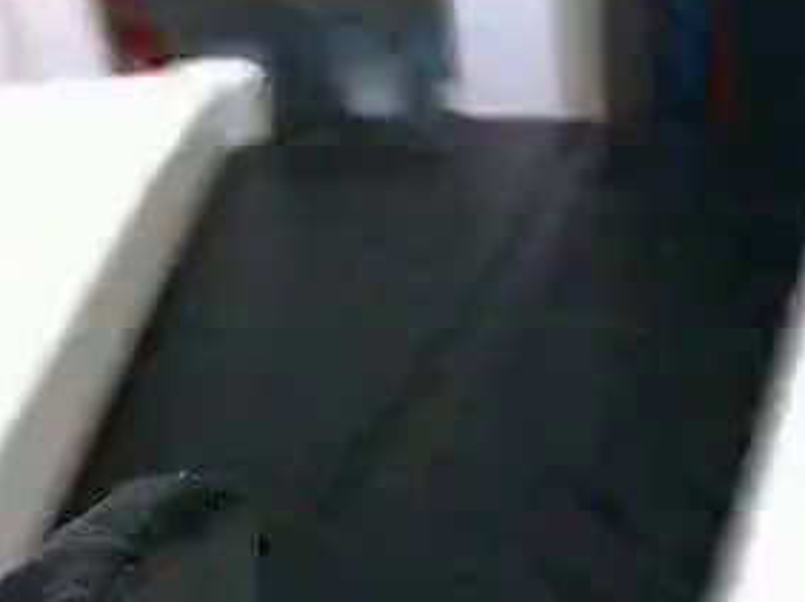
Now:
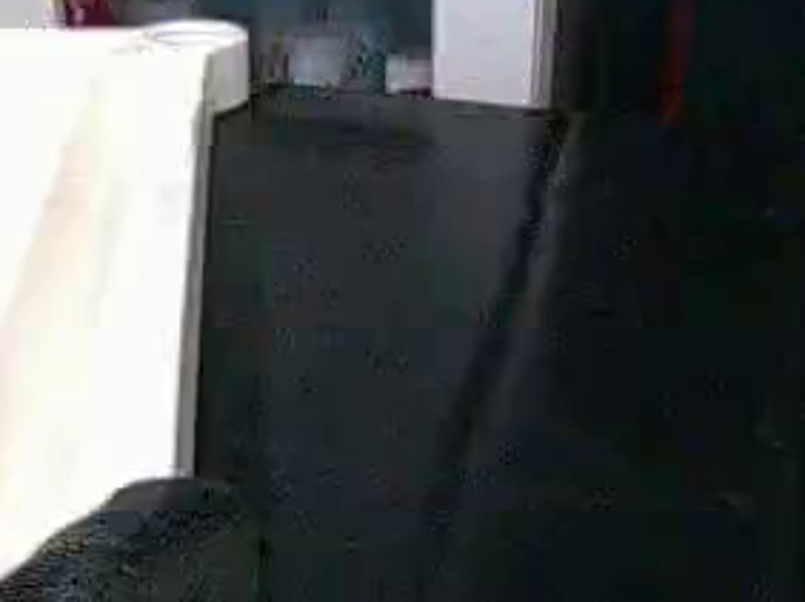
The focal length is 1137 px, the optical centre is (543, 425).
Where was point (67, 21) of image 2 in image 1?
[117, 71]
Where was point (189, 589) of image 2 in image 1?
on the gripper
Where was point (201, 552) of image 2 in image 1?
on the gripper
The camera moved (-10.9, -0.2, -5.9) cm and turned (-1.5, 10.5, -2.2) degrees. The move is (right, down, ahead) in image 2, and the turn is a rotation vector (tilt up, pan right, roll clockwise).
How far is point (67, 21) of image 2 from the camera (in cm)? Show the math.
In image 1: (117, 71)
Lens distortion: small
Corrected for the turn = (117, 71) rotated by (1.5, -10.5, 2.2) degrees = (-130, -18)
Parallax in x = -130 - 67 = -197 px
Pixels from centre = -130 - 543 = -673 px
Depth = (focal length · move right - pixels from centre · move ahead) / parallax = (1137 · (-10.9) - (-673) · (-5.9)) / (-197) = (-12393.3 - 3970.7) / (-197) = -16364 / (-197) = 83.1 cm
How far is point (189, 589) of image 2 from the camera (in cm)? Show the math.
In image 1: it moves with the camera, so can't triangulate
Depth ≈ 8.7 cm
